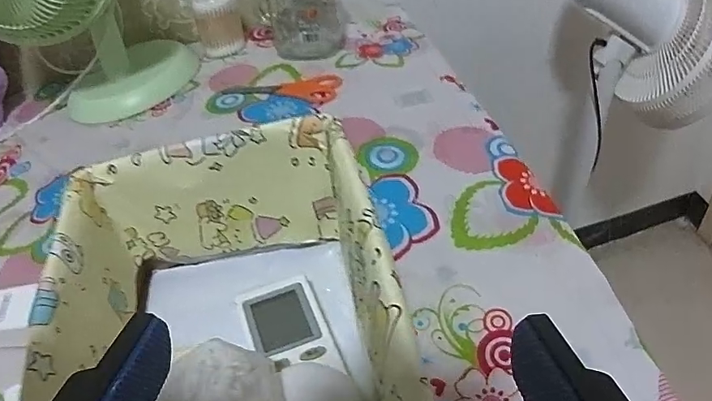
Which horizontal direction does the yellow cartoon-print box near (230, 187) take toward the white plug adapter in this image, right or left? -> left
In the image, is the yellow cartoon-print box near (230, 187) up or down from the white plug adapter? -> up
Up or down: where is the yellow cartoon-print box near (230, 187) in the image relative to the grey screen? -> up
Is a gripper opening of 3.2 in too small to fit around the grey screen? Return a boolean. -> false
What horizontal direction, left or right, takes the grey screen to the white plug adapter in this picture? -> left
